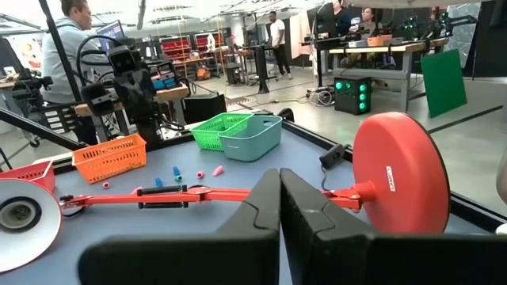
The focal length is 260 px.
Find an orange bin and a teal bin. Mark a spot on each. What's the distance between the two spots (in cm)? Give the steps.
Orange bin: pixel (106, 159), depth ≈ 55.9 cm
Teal bin: pixel (252, 142), depth ≈ 53.4 cm
Gap across the image ≈ 32.1 cm
Depth gap = 55.9 − 53.4 = 2.5 cm
Total distance = √(gap across the image² + depth gap²) = √(32.1² + 2.5²) = 32.2 cm
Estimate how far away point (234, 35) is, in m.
5.129
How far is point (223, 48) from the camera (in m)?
5.162
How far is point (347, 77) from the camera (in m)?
3.443
